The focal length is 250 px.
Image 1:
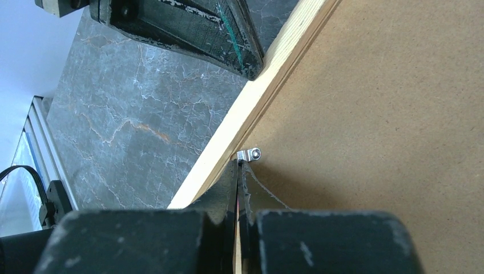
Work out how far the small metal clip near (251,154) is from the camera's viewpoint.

approx. 15.3 cm

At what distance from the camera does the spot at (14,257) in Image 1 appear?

approx. 24.7 cm

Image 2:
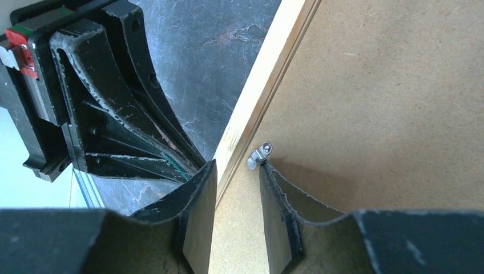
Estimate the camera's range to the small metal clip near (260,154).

approx. 15.5 cm

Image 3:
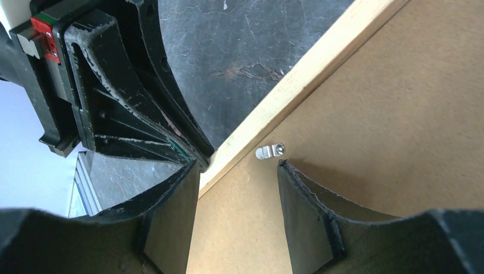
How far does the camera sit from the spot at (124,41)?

approx. 13.6 cm

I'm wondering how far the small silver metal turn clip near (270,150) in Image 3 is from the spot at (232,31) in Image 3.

approx. 10.5 cm

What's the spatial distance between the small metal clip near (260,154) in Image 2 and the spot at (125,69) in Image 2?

approx. 9.2 cm

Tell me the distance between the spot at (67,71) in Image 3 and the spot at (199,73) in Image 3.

approx. 13.0 cm

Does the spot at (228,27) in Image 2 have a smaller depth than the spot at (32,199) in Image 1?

yes

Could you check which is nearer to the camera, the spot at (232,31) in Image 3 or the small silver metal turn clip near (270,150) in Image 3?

the small silver metal turn clip near (270,150) in Image 3

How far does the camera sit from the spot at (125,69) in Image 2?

approx. 13.6 cm

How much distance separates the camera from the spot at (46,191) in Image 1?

approx. 37.9 cm

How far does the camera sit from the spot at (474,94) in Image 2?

approx. 9.1 cm

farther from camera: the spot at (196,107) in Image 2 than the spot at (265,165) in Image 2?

yes

